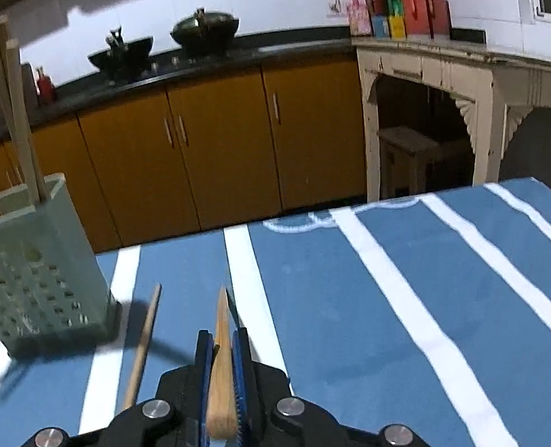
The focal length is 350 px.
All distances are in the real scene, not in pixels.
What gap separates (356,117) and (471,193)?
1.10m

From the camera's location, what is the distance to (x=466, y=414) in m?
0.18

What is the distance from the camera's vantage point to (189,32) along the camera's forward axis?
1347 mm

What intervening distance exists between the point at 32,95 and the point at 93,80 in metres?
0.38

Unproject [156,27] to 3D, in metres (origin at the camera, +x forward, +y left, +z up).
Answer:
(1.573, 0.590, 1.067)

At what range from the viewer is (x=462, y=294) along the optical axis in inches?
11.22

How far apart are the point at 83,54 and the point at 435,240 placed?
193.0 cm

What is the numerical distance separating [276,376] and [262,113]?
54.15 inches

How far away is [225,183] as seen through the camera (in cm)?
149.6

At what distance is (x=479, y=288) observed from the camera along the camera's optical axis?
0.29 m

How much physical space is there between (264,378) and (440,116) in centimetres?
166.7

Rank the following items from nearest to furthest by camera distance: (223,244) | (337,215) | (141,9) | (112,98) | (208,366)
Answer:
(208,366) < (223,244) < (337,215) < (112,98) < (141,9)

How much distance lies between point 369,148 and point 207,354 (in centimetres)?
145.7

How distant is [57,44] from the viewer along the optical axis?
1.46m

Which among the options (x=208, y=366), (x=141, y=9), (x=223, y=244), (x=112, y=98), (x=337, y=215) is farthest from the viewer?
(x=141, y=9)

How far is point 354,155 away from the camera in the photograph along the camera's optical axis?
5.082 feet

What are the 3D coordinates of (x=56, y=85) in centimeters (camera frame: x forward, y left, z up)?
(156.5, 118.8, 81.5)

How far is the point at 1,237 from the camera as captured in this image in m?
0.20

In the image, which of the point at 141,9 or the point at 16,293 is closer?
the point at 16,293

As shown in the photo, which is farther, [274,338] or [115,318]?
[115,318]

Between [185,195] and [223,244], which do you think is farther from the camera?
[185,195]

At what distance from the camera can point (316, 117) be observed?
142.7 centimetres

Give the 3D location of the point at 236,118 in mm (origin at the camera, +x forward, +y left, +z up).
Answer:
(1366, 147, 428)
